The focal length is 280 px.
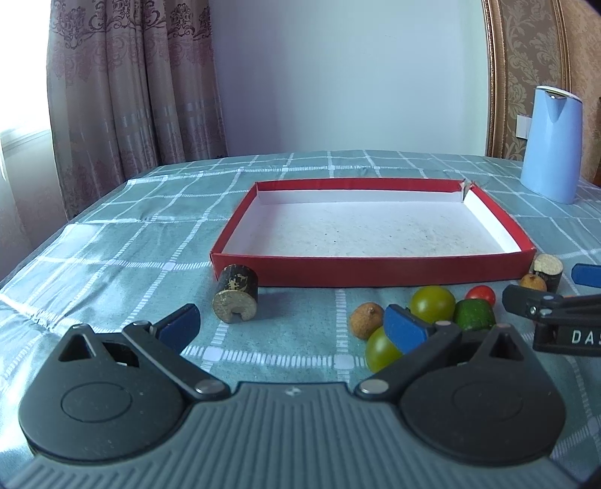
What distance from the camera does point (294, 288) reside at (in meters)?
0.24

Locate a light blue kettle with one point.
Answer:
(552, 143)

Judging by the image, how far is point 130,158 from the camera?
804mm

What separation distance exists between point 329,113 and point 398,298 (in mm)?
1078

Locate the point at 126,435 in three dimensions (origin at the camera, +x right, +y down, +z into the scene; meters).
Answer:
(-0.034, 0.040, 0.038)

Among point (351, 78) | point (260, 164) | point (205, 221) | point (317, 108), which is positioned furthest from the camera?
point (317, 108)

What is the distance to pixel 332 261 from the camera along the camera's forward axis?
0.22 m

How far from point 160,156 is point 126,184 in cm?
46.0

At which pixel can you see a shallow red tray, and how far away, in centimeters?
[372,269], 21.8 centimeters

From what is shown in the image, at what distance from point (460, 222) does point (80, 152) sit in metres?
1.01

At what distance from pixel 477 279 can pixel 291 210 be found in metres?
0.24

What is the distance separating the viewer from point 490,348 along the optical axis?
67mm

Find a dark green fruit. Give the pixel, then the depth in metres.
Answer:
[473,315], 0.158 metres

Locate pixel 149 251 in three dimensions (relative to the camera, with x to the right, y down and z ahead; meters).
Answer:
(-0.174, 0.015, 0.308)

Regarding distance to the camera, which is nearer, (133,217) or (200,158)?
(133,217)

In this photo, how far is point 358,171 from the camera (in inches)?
19.97

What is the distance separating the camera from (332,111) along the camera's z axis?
3.641 feet

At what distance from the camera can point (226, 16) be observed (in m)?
0.99

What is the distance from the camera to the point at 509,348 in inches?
2.68

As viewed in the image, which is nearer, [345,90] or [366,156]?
[366,156]
